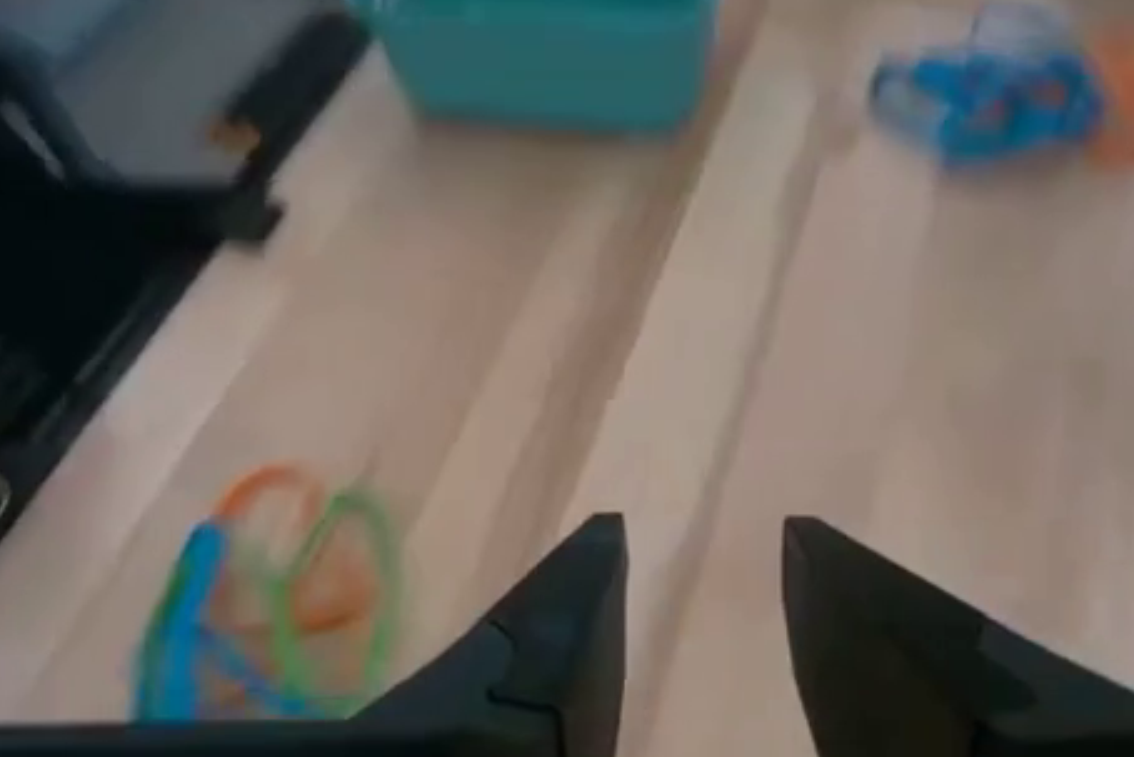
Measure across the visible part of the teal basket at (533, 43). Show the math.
Physical span ≈ 13.4 cm
Edges: (383, 44), (710, 44)
Apparent span = 710 − 383 = 327 px
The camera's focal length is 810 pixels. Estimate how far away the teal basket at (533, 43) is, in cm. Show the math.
Distance from the camera = focal length × physical span / apparent span = 810 × 13.4 / 327 = 33.2 cm
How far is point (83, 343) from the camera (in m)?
0.311
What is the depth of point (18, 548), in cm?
27.2
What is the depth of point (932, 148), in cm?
34.0
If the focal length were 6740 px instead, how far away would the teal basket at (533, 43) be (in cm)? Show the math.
Distance from the camera = focal length × physical span / apparent span = 6740 × 13.4 / 327 = 276.2 cm
